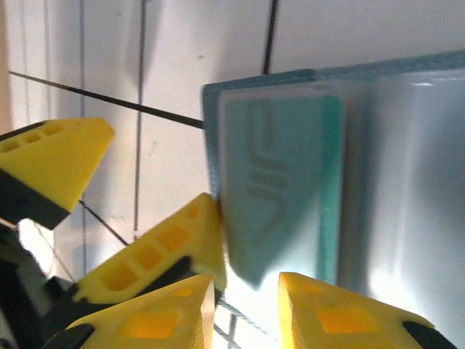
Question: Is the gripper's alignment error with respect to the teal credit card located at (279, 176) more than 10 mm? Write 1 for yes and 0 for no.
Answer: 1

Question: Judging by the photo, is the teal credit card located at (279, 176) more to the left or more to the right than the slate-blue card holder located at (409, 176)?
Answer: left

